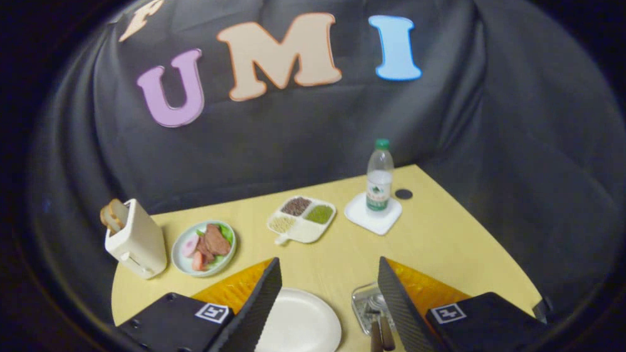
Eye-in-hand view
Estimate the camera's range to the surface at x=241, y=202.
67.7cm.
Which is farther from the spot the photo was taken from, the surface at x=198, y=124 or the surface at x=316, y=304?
The surface at x=198, y=124.
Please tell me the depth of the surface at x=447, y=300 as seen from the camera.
6.3cm.
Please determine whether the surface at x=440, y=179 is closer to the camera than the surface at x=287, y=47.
No.
